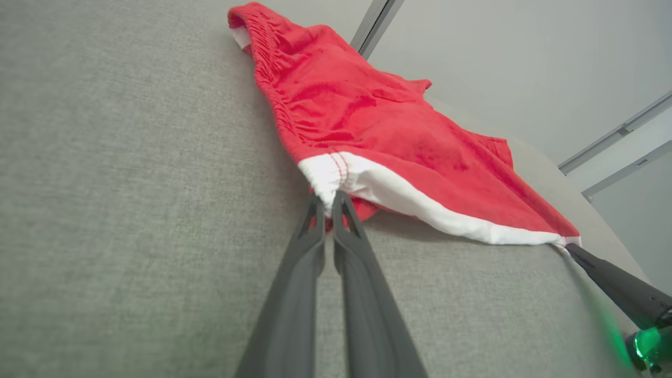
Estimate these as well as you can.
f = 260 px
i need the depth for pixel (561, 223)
Report lengths in millimeters.
=> 251 mm
Find the difference in distance from the camera, pixel (494, 83) versus pixel (451, 133). Report lengths in millimeters.
=> 471 mm
closer to camera: pixel (289, 142) or pixel (125, 316)?
=> Pixel (125, 316)
Depth of pixel (519, 231) from the viewer? Report lengths in millimeters.
=> 216 mm
